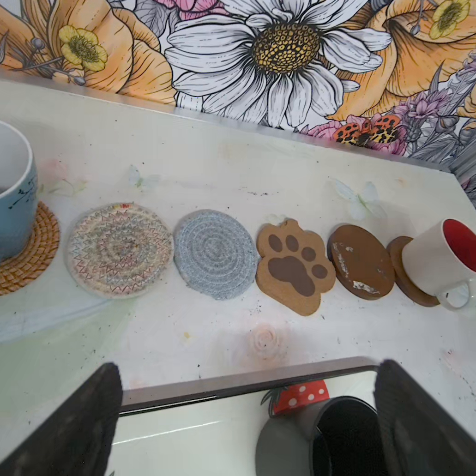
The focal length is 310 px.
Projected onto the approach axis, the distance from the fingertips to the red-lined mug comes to 27.9 cm.
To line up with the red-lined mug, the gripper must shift right.
